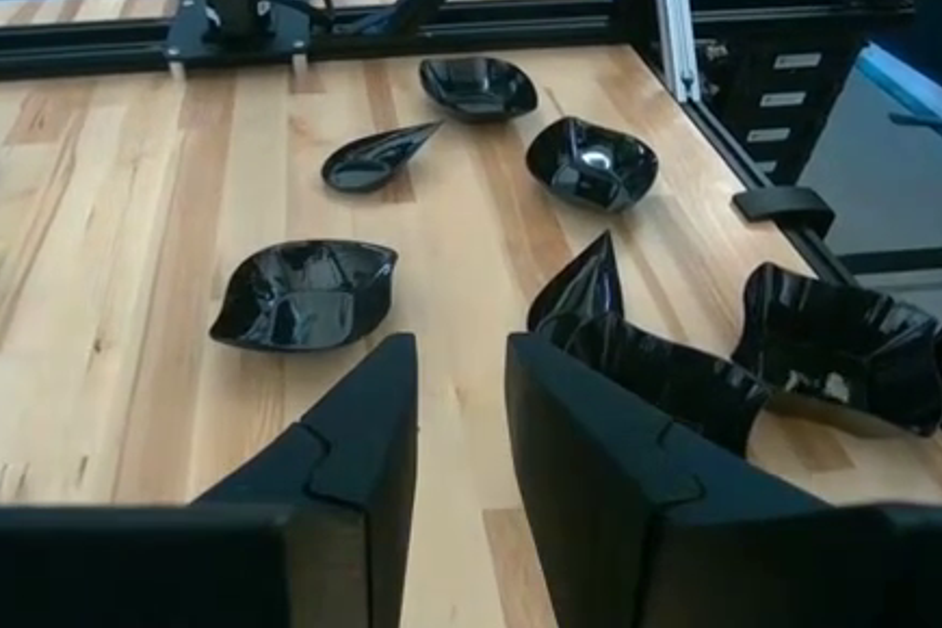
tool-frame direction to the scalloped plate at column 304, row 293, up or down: down
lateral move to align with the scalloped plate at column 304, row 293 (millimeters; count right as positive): -62
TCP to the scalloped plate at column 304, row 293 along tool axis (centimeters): 24
